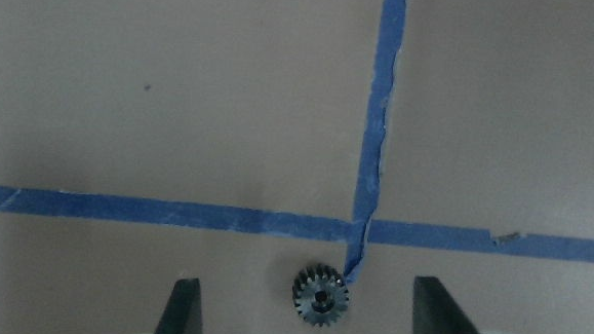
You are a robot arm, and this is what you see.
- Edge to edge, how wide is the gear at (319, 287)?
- 2.1 cm
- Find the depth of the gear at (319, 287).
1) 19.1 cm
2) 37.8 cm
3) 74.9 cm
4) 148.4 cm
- 1) 19.1 cm
